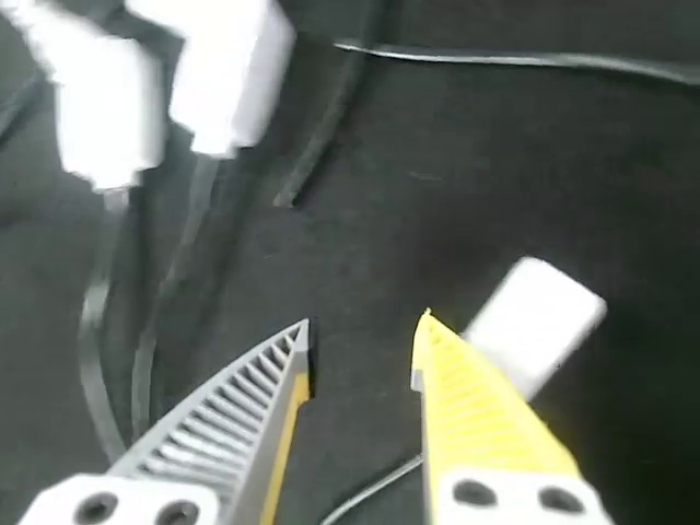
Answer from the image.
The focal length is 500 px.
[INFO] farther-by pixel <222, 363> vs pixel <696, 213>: 3.6 centimetres
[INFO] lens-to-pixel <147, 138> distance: 19.2 centimetres
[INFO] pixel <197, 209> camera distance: 18.6 centimetres
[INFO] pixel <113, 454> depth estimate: 18.7 centimetres
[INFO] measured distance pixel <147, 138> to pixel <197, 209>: 3.6 centimetres
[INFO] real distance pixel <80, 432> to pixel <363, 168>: 14.7 centimetres
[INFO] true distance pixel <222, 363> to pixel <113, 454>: 5.7 centimetres
